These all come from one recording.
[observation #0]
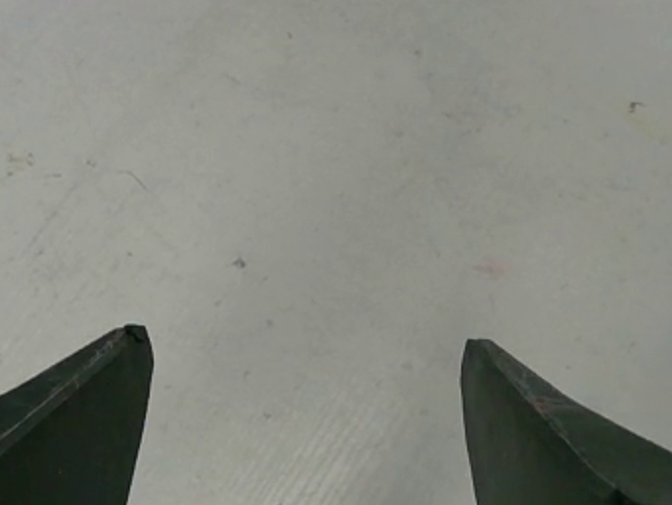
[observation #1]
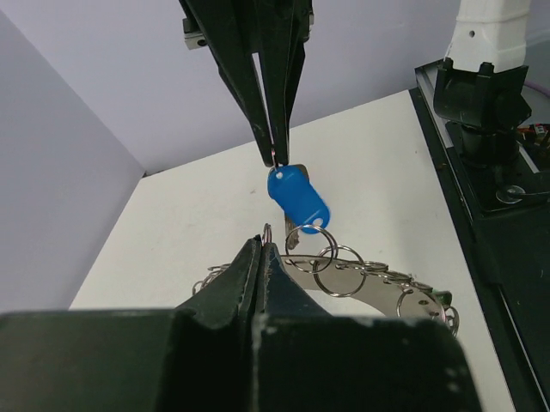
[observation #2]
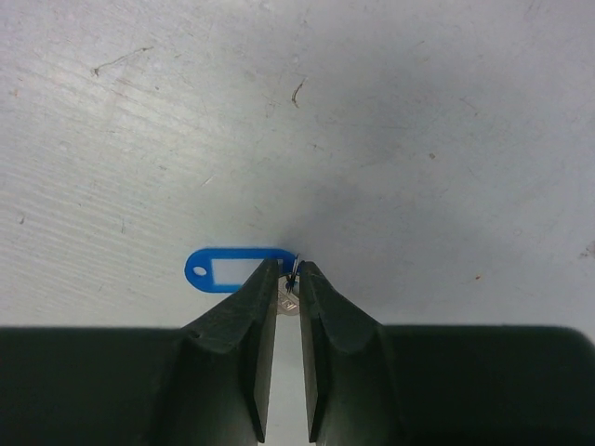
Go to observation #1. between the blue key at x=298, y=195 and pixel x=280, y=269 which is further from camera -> blue key at x=298, y=195
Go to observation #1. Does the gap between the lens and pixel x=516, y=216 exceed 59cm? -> No
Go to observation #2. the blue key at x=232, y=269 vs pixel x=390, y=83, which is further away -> blue key at x=232, y=269
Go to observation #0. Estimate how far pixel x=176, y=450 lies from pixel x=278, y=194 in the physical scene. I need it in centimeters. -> 12.1
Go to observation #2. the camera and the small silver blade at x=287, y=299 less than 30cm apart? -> Yes
